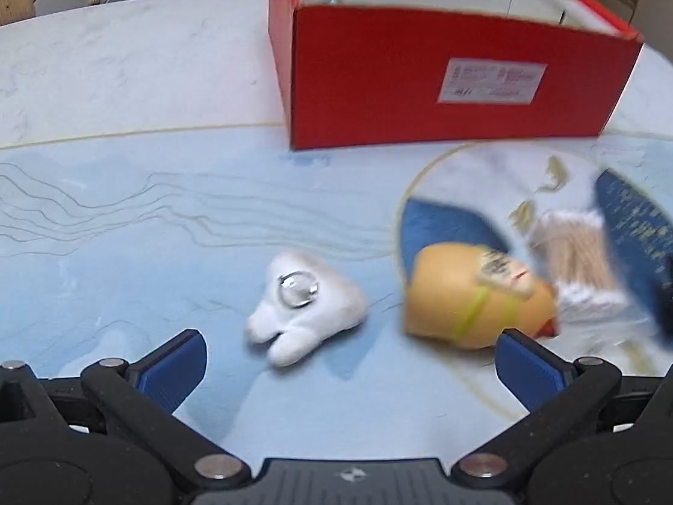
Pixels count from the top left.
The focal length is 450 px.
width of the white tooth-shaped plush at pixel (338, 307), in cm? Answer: 5.1 cm
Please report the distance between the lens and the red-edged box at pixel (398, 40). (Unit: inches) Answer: 10.1 in
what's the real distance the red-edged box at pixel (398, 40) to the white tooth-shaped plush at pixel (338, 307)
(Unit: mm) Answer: 163 mm
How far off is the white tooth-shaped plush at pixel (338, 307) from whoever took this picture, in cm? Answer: 20.6 cm
